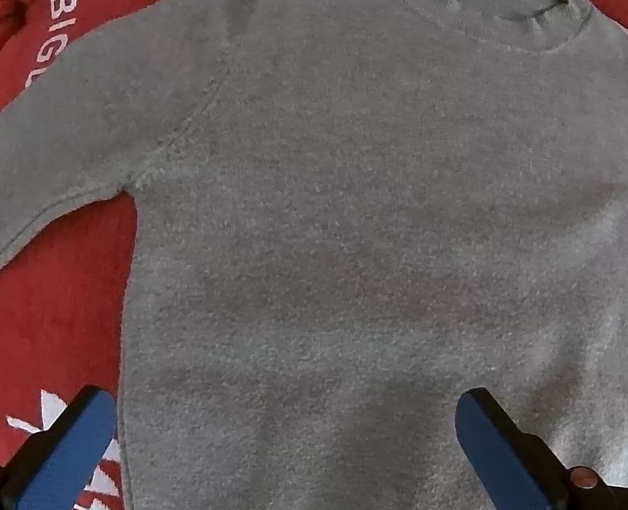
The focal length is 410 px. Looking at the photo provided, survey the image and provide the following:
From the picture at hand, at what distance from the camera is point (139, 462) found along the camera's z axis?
179 millimetres

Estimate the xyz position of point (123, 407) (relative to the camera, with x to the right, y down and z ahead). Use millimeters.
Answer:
(-97, 78, 183)

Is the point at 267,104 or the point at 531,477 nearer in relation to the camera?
the point at 531,477

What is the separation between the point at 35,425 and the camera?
0.190 metres

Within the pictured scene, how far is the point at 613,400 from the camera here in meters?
0.182

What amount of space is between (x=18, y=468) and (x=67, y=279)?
16.9 centimetres

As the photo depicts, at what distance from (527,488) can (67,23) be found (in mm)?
390

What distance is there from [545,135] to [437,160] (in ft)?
0.268

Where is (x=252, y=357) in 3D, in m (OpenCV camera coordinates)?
(-0.029, 0.049, 0.188)

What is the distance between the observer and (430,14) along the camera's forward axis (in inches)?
9.16

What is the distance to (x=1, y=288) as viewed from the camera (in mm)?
209

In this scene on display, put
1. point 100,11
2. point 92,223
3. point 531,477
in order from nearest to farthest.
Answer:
point 531,477 → point 92,223 → point 100,11

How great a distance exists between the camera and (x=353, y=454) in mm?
179

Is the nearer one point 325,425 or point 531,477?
point 531,477

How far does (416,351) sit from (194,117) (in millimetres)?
170

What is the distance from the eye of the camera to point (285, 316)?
0.192m

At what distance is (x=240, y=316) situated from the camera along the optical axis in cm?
19.2

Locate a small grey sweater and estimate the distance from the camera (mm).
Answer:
(398, 243), 201 mm
